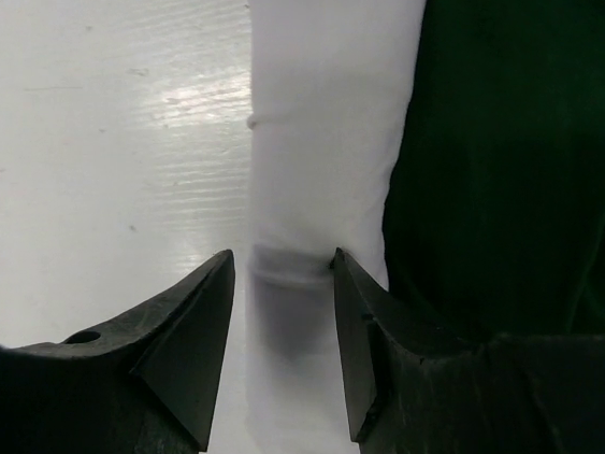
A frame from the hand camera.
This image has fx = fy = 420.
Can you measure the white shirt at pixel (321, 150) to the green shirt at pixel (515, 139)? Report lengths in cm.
Approx. 7.5 cm
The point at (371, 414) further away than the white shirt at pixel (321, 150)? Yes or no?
No
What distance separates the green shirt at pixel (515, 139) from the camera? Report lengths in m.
Approx. 0.163 m
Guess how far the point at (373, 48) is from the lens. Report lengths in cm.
Approx. 15.8 cm
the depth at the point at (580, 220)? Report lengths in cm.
Approx. 16.3 cm
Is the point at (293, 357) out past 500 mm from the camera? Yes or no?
No
